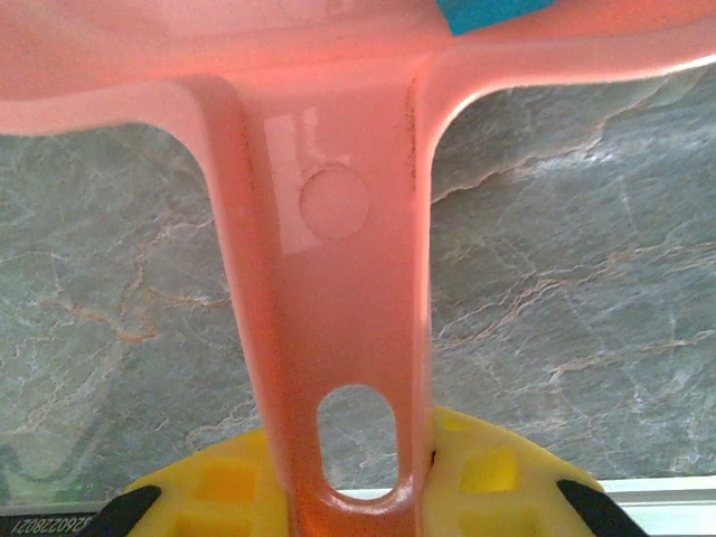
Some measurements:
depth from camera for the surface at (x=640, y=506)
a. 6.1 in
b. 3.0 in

a

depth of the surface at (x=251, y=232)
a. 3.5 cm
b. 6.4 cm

b

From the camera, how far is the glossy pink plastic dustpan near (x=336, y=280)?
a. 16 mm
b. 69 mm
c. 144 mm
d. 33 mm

b

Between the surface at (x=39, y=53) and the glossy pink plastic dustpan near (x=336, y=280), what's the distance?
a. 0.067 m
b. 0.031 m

a

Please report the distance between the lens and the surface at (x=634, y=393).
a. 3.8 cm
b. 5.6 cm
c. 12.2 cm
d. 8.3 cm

c

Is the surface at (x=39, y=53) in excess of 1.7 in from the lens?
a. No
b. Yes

b

